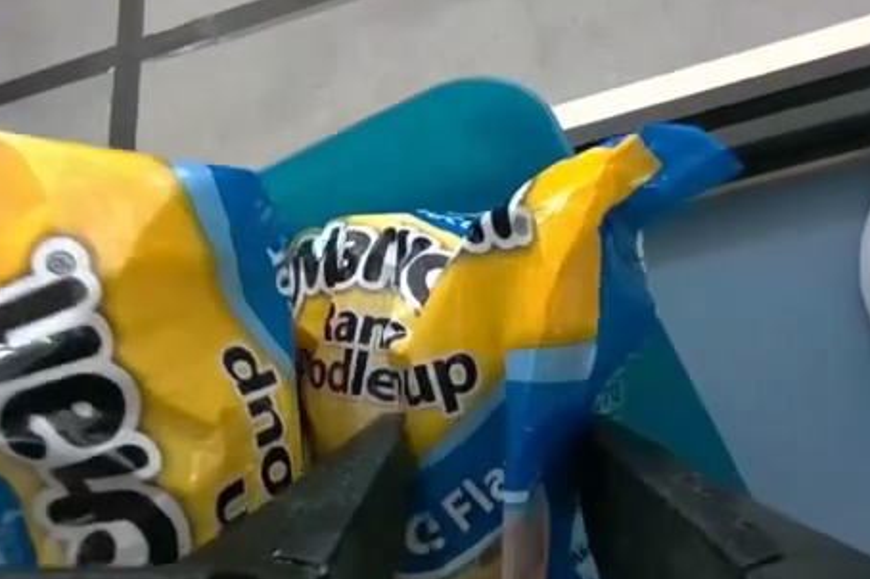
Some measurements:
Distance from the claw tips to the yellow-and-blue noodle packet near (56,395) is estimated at 6.8 cm.
